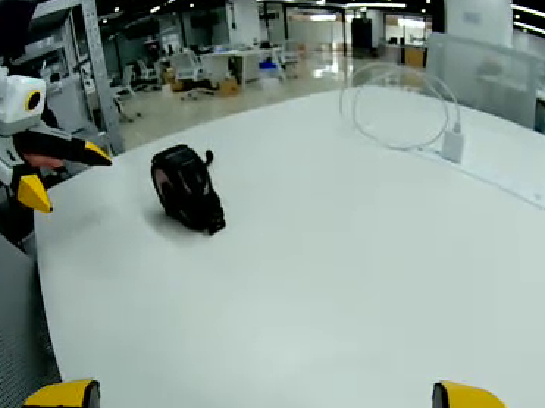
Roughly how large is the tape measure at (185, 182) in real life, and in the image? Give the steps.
True size ≈ 9.5 cm
Edge pixels: (178, 146), (194, 229)
Size in pixels = √((194 - 178)² + (229 - 146)²) = 85 px
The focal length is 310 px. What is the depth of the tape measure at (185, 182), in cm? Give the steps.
Depth = focal length · true size / size in pixels = 310 · 9.5 / 85 = 34.6 cm
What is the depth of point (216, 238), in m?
0.33
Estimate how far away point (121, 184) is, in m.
0.47
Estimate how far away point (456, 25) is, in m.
3.46
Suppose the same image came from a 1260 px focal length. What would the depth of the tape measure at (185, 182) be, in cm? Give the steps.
Depth = focal length · true size / size in pixels = 1260 · 9.5 / 85 = 140.8 cm
